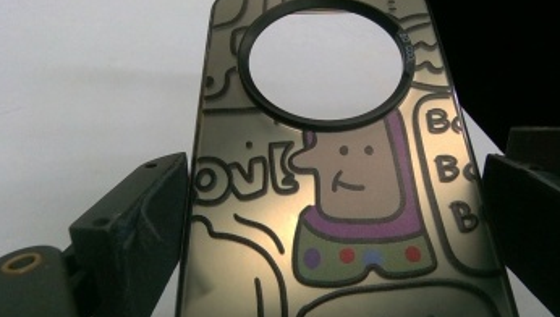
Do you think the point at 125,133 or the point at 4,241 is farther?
the point at 125,133

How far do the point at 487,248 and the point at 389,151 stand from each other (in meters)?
0.032

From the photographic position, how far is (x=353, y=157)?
0.088 metres

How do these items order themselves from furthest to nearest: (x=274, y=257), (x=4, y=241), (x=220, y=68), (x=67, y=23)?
1. (x=67, y=23)
2. (x=4, y=241)
3. (x=220, y=68)
4. (x=274, y=257)

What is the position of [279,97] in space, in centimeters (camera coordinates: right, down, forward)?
(0.0, -4.7, 27.3)

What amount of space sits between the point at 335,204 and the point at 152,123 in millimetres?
149

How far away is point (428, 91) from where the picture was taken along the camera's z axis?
0.096 m

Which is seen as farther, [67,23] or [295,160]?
[67,23]

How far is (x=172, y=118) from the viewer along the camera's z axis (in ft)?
0.693

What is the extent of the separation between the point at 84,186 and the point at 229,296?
0.117 m

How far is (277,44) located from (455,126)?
0.255 meters

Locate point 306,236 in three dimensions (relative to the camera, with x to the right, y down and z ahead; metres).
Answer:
(0.006, 0.018, 0.081)

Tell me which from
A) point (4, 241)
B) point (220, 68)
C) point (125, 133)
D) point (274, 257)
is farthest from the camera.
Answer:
point (125, 133)

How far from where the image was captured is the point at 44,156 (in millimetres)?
163

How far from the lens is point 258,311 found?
75 millimetres

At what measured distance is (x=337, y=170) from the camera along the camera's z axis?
3.43 inches

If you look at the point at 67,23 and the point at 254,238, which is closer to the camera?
the point at 254,238

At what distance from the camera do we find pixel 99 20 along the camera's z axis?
0.236m

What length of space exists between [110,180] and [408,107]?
0.459 ft

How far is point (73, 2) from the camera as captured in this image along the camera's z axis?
23.6 cm

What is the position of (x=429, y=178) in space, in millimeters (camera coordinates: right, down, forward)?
(37, 5, 85)

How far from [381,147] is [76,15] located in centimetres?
22.6

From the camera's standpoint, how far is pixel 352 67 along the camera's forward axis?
364 millimetres
